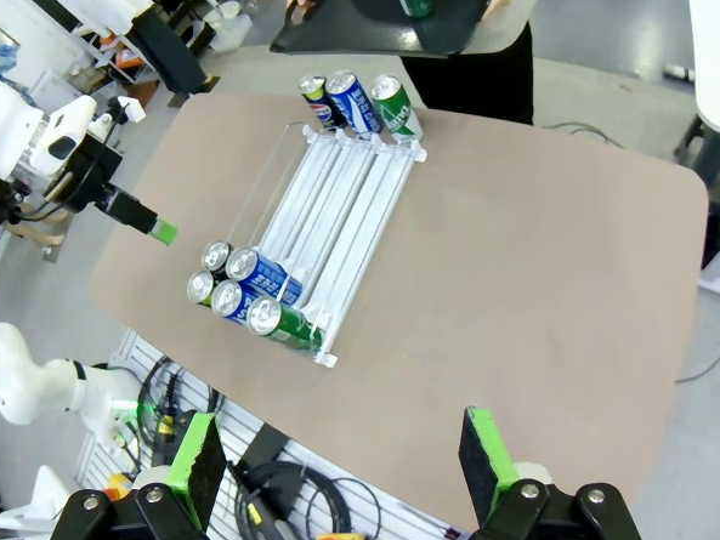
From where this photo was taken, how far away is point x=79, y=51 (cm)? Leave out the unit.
308.9
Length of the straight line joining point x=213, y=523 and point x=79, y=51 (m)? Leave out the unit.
4.090
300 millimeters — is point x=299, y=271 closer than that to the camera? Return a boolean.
false
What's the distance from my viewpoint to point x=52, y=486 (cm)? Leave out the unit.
90.2
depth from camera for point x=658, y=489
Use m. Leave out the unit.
1.043
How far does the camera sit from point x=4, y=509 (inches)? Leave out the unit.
85.1
